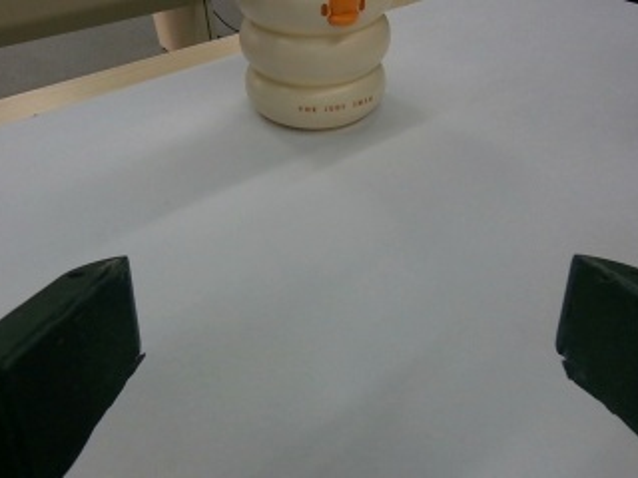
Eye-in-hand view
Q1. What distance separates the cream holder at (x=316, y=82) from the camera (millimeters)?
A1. 277 mm

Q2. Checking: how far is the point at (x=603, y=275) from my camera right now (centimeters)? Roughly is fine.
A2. 8 cm

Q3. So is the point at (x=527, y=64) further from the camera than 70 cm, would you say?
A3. no

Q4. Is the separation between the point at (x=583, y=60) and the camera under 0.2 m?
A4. no

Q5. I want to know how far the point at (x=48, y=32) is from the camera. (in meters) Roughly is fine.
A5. 1.34 m

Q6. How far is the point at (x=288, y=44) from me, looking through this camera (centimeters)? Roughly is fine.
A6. 26 cm

